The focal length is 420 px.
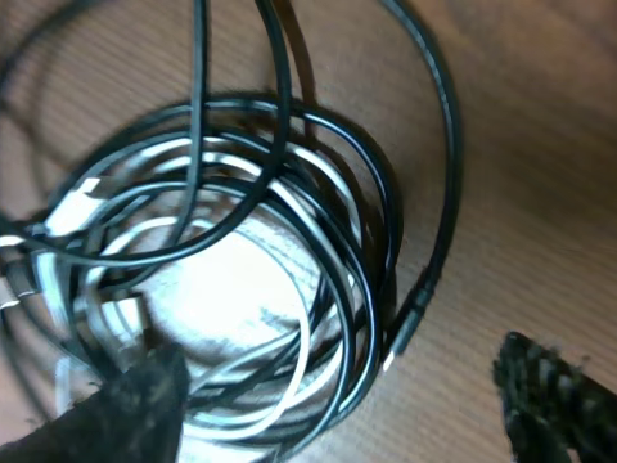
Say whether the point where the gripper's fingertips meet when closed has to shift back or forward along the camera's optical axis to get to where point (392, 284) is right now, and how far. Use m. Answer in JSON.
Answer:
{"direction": "forward", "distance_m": 0.048}

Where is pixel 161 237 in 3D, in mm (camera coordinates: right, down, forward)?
(-54, 2, 157)

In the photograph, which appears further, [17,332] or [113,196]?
[17,332]

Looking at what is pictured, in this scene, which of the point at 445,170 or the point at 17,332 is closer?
the point at 445,170

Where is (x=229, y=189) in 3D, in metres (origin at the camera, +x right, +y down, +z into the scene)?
(-0.025, -0.014, 0.137)

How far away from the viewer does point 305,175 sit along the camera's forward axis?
5.42 inches

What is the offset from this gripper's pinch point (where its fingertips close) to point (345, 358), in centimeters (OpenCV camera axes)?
(0.7, 0.7, 4.0)

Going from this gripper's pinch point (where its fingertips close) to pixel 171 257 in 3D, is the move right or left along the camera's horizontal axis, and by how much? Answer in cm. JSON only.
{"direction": "left", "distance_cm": 4.9}

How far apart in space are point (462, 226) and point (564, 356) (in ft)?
0.185

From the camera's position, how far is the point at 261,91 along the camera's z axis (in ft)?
0.458

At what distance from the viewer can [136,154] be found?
0.149m

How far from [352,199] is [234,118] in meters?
0.049

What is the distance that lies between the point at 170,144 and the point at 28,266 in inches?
3.23

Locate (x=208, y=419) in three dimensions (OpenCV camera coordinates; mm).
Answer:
(-37, 71, 159)

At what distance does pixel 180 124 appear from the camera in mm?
147

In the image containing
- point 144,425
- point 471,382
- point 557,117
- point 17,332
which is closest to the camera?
point 144,425

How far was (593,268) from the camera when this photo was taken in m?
0.127

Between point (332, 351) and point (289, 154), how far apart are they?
70 mm

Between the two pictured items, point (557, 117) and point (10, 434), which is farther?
point (10, 434)

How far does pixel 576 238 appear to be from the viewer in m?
0.127

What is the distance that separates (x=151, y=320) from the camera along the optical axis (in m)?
0.166

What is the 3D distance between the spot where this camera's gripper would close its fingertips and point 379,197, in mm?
65

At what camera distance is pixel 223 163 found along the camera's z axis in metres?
0.140

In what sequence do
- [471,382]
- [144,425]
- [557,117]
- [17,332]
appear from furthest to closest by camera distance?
[17,332] > [471,382] > [557,117] > [144,425]

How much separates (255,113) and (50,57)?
0.079 metres

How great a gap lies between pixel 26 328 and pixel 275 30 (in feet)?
0.517

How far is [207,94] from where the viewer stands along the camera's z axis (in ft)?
0.470
